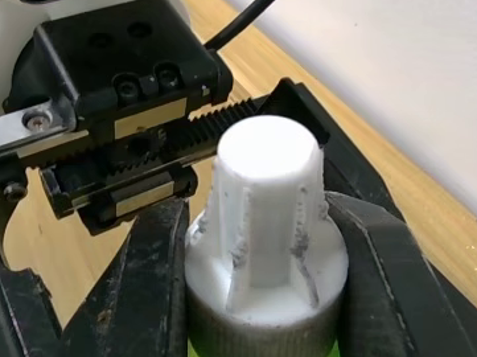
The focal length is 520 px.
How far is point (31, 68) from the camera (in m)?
0.130
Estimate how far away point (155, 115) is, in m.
0.128
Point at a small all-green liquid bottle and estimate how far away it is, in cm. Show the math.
Position in the image: (266, 251)
Edge pixels: (188, 297), (340, 296)
Size in pixels = √((340 − 188)² + (297 − 296)²) = 152 px
Actual size ≈ 2.2 cm
Distance = focal length × actual size ÷ size in pixels = 520 × 2.2 ÷ 152 = 7.5 cm
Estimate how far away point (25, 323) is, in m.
0.098
